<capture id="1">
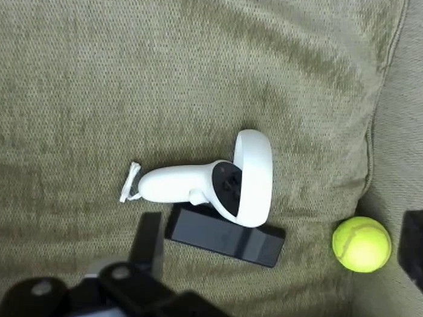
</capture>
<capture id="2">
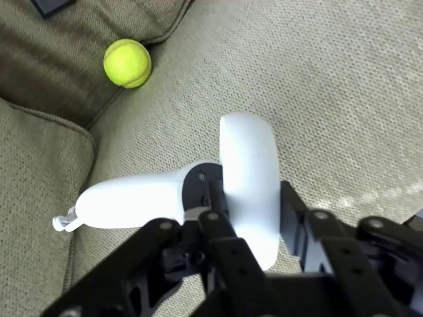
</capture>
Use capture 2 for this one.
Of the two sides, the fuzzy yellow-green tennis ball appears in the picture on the left.
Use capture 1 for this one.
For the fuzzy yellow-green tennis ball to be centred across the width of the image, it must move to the left.
